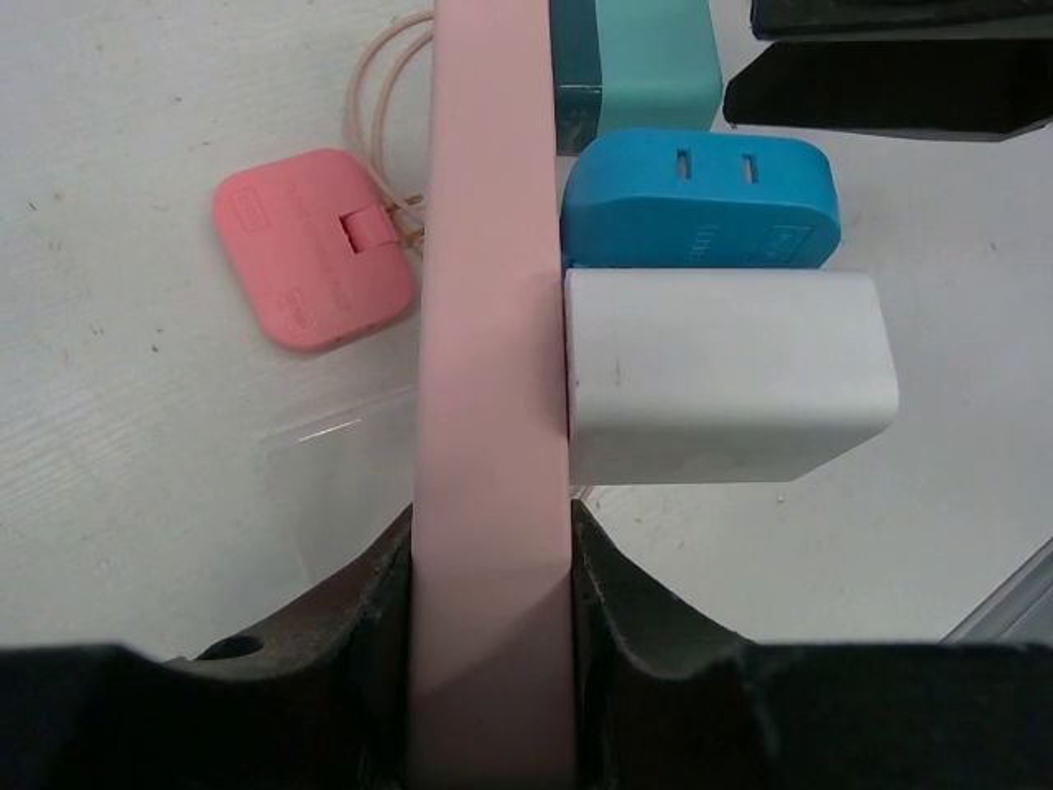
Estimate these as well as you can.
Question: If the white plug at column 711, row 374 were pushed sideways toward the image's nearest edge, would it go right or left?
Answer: right

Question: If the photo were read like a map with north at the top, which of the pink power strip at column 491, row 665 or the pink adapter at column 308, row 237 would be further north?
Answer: the pink adapter

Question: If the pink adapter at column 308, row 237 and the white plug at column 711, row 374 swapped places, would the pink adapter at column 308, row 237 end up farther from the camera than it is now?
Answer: no

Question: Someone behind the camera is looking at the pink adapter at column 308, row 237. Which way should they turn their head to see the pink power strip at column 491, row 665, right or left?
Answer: right

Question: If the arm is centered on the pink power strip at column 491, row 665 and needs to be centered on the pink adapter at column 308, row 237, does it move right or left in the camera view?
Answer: left

